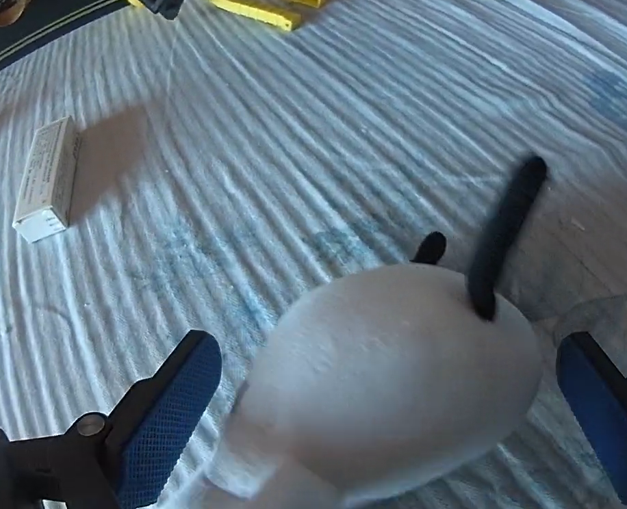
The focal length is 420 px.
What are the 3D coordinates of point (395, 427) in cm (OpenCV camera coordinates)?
(1.6, 3.7, 8.3)

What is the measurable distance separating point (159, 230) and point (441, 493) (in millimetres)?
141

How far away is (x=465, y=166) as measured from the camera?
172 millimetres

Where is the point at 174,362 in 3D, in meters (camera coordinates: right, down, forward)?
(-0.035, 0.027, 0.099)

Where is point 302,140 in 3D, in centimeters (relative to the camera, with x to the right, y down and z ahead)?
(-0.6, -5.2, 18.9)

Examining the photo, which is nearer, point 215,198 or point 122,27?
point 215,198

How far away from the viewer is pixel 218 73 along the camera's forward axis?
0.756 feet

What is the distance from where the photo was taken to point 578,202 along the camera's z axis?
0.155 meters

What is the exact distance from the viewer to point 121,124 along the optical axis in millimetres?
213

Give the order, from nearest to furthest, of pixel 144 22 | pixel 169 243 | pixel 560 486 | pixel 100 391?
1. pixel 560 486
2. pixel 100 391
3. pixel 169 243
4. pixel 144 22

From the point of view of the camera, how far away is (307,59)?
22.9 centimetres

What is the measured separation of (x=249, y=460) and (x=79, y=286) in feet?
0.362

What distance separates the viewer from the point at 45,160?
17.8 cm

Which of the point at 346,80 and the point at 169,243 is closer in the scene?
the point at 169,243

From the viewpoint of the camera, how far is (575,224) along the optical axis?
5.89 inches

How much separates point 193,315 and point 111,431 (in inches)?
2.86

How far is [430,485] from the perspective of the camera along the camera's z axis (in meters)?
0.107

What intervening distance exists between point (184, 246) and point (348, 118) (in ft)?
0.321

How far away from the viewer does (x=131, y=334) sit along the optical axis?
0.144m

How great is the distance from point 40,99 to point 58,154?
0.120 metres

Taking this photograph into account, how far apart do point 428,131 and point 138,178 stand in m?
0.140

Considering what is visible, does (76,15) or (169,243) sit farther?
(76,15)

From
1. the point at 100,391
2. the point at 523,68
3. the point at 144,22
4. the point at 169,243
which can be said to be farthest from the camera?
the point at 144,22
